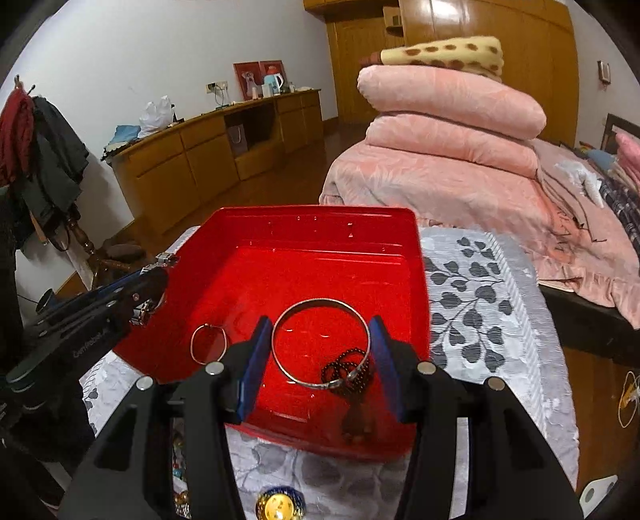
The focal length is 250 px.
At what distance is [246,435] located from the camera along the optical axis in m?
0.153

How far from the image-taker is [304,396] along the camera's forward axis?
0.177 metres

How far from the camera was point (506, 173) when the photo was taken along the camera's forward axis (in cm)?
59.1

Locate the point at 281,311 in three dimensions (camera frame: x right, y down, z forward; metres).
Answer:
(-0.042, 0.051, 0.251)

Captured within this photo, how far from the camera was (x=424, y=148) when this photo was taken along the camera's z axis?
2.276 ft

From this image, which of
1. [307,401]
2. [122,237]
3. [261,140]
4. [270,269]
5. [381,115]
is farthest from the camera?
[261,140]

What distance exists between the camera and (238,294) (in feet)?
0.907

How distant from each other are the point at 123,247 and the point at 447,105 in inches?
71.32

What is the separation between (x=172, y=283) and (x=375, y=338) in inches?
8.85

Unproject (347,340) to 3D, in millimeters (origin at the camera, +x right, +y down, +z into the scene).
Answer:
(24, 71, 215)

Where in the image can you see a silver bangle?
(320, 344)

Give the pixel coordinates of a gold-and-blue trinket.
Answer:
[280,506]

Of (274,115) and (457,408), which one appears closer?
(457,408)

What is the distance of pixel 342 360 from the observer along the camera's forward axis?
0.197 meters

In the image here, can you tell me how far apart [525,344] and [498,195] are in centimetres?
52.0

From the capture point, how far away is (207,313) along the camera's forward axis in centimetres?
25.8

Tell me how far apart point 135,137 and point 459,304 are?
1.853m

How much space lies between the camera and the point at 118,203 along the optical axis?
131.0cm

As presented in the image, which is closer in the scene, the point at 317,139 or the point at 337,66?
the point at 317,139

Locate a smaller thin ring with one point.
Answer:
[208, 342]
